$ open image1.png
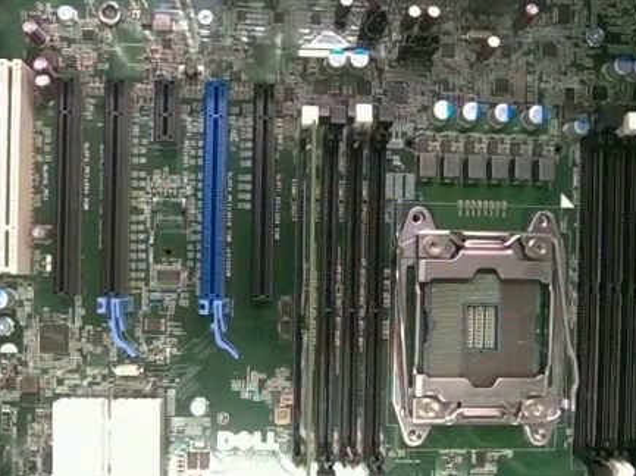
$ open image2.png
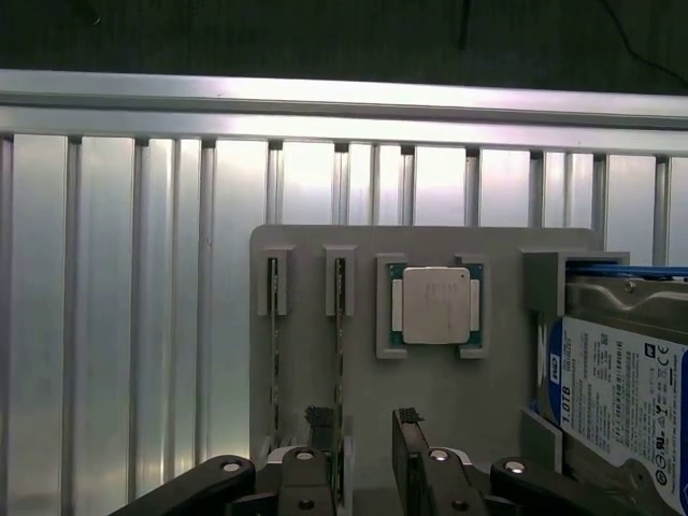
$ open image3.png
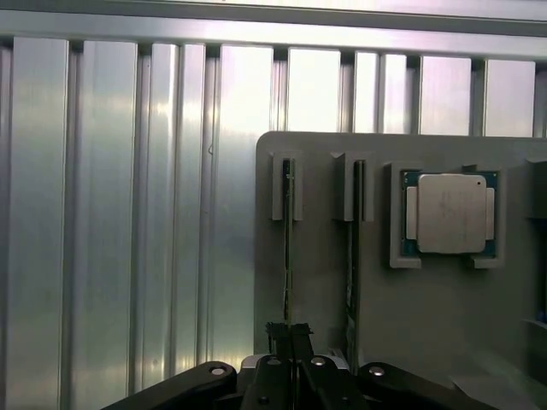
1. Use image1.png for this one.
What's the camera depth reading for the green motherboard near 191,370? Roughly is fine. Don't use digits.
Twenty-four centimetres.
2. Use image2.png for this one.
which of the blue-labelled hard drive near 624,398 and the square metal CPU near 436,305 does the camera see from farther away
The square metal CPU.
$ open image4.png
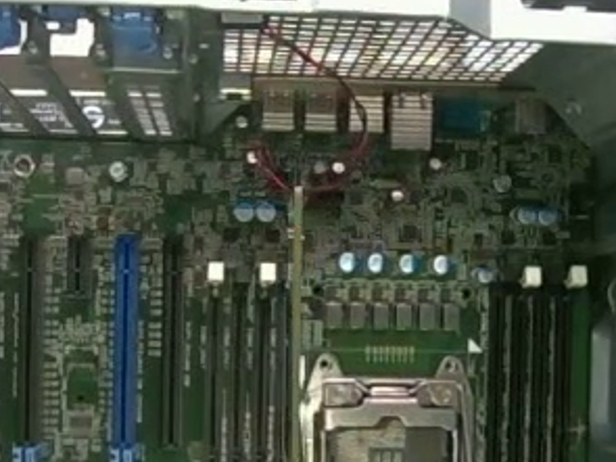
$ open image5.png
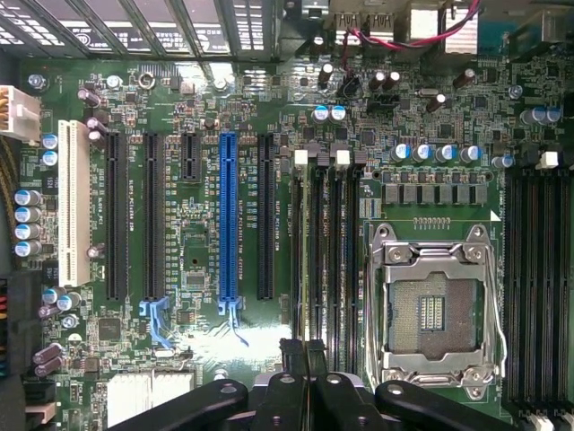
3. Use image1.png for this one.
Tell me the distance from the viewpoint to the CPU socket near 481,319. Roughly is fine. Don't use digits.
Twenty-five centimetres.
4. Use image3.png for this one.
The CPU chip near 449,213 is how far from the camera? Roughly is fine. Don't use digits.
Eighteen centimetres.
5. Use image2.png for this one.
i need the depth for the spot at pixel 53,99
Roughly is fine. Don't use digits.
Twenty-five centimetres.
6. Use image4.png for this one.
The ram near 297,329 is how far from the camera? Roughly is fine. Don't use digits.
Thirty-five centimetres.
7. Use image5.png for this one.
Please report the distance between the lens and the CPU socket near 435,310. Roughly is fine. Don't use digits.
Twenty centimetres.
